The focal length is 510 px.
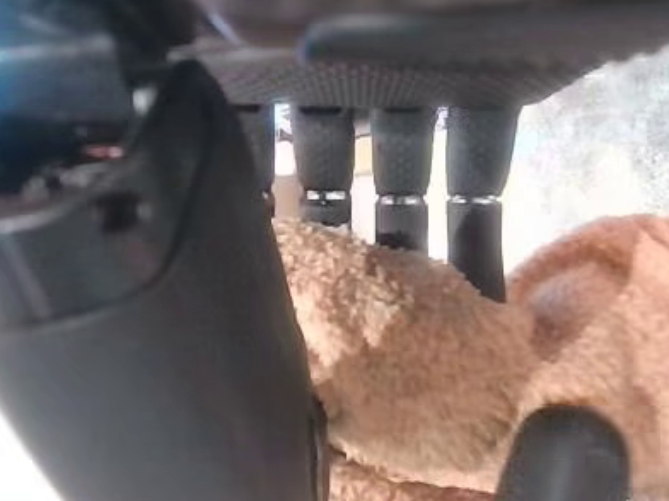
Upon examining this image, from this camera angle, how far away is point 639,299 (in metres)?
0.096

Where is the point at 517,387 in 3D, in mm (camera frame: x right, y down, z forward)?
(33, 25, 93)

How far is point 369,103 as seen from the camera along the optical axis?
10.2 centimetres

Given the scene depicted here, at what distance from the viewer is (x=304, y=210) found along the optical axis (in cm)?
14.6

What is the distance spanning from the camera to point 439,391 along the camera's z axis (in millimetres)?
95

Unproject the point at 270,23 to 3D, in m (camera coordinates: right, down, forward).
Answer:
(-0.007, -0.024, 0.055)

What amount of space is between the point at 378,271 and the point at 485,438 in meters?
0.037

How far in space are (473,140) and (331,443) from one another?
0.075m

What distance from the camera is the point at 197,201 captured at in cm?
5.6

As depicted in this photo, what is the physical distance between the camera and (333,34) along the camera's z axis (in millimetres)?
56

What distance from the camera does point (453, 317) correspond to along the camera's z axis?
0.322ft

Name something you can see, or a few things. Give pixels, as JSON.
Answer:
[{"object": "fluffy tan cloth", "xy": [531, 370]}]

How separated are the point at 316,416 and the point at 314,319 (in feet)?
0.060

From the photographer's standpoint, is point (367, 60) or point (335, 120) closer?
point (367, 60)

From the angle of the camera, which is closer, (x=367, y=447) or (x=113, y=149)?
(x=113, y=149)

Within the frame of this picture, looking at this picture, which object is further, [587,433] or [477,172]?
[477,172]

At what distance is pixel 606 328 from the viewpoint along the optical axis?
94mm
